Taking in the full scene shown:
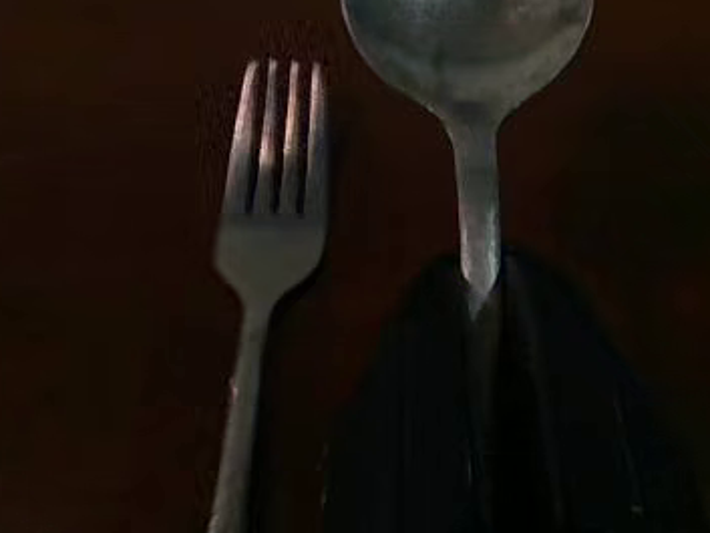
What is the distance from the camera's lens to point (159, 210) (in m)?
0.166

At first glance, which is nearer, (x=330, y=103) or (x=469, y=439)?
(x=469, y=439)

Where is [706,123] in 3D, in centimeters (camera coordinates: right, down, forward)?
(7.4, -3.0, 16.6)

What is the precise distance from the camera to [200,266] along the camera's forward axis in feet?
0.525

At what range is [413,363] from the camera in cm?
8.3

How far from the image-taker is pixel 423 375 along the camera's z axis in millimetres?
81

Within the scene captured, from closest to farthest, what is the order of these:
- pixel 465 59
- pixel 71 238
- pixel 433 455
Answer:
pixel 433 455 → pixel 465 59 → pixel 71 238

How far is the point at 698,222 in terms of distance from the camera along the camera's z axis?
159 mm

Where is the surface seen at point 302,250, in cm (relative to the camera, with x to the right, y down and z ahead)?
(-0.9, -0.3, 15.7)

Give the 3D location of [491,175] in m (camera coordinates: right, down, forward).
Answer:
(0.019, -0.013, 0.114)

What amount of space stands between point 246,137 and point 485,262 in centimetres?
8.0

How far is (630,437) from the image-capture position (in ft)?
0.244

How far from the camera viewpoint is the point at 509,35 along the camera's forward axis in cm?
11.4

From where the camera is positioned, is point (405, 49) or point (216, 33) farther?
point (216, 33)

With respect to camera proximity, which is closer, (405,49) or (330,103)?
(405,49)

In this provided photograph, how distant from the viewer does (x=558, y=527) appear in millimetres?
69

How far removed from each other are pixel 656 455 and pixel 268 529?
78mm

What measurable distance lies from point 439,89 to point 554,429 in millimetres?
58

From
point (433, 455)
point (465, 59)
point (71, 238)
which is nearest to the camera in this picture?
point (433, 455)

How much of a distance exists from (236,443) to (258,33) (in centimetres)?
9.0

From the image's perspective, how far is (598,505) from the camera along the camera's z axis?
0.069m

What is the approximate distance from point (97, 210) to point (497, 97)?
0.089 meters
